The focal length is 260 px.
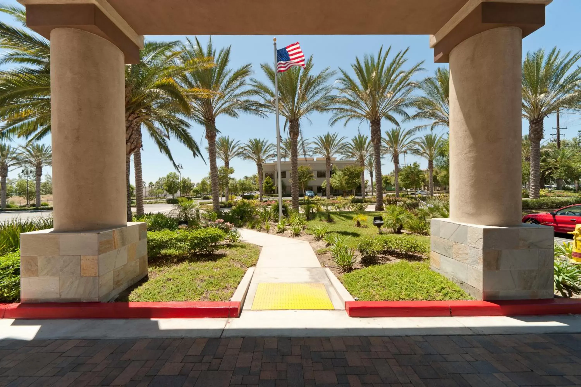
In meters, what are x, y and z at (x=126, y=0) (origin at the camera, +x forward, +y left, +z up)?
(4.22, 2.66, 3.13)

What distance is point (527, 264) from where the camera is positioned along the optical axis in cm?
404

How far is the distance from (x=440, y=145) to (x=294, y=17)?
3761 centimetres

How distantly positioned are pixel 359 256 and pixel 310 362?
436 cm

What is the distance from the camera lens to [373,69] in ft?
57.1

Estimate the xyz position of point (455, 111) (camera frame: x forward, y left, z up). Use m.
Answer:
(4.60, -2.92, 1.44)

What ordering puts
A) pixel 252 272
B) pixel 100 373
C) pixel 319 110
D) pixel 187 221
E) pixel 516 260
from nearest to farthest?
pixel 100 373, pixel 516 260, pixel 252 272, pixel 187 221, pixel 319 110

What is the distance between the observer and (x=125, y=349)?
3104mm

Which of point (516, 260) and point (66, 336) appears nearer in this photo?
point (66, 336)

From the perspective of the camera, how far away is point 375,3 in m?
4.31

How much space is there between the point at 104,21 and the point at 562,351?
25.9 ft

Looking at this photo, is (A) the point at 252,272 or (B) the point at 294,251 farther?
(B) the point at 294,251

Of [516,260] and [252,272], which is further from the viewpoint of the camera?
[252,272]

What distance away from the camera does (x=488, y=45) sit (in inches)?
167

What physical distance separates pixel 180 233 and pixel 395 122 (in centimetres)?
1857

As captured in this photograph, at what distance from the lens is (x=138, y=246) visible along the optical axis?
497 cm

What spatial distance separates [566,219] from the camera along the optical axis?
1008 centimetres

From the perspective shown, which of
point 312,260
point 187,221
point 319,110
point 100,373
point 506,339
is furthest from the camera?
point 319,110

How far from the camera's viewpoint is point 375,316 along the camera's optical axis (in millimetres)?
3887

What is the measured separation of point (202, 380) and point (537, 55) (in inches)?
947

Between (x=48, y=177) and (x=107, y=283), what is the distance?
100.0 meters

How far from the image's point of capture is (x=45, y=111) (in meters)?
10.1

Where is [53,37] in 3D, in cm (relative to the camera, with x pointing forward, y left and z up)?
(418, 381, 251)
